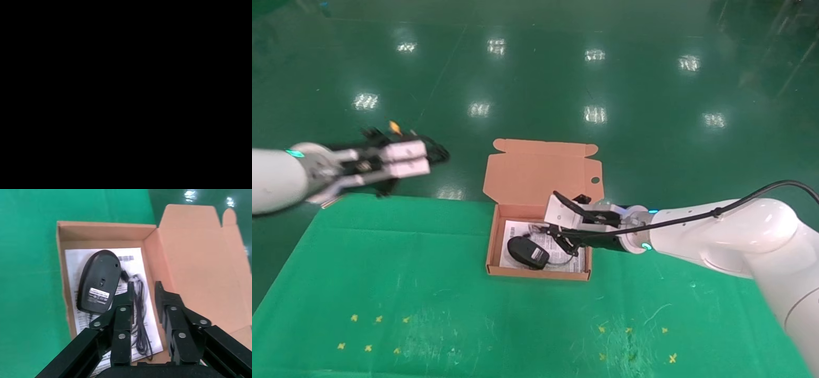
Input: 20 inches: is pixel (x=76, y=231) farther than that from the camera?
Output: Nope.
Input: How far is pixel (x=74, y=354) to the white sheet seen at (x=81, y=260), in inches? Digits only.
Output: 9.0
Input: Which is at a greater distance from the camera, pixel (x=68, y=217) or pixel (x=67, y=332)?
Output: pixel (x=68, y=217)
